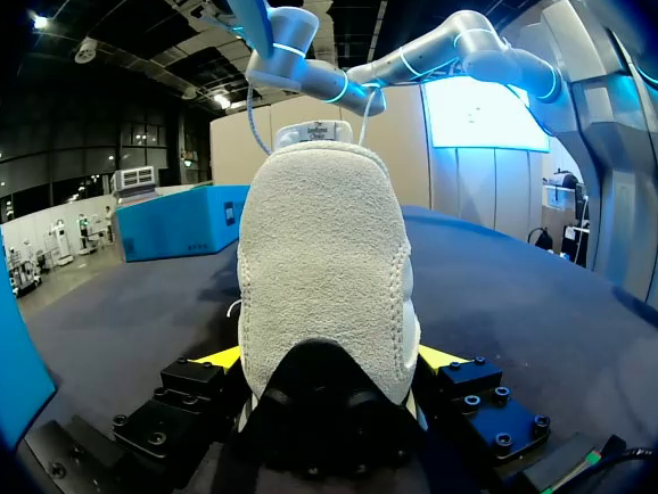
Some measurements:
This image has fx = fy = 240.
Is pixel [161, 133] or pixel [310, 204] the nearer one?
pixel [310, 204]
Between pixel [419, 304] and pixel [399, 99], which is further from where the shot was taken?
pixel [399, 99]
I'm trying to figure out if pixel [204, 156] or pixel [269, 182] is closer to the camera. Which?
pixel [269, 182]
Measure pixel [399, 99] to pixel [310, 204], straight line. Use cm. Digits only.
241.1
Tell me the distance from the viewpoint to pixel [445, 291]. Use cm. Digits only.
22.9
